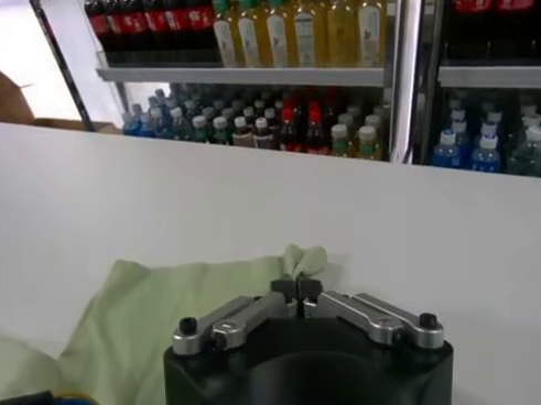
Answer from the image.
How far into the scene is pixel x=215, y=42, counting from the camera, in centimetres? ~93.7 centimetres
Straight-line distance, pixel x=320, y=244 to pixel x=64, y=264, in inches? ~7.3 inches
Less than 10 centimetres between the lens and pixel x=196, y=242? nope
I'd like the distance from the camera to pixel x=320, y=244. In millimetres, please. ~244 millimetres
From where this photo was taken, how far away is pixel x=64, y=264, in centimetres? ~27.1 centimetres
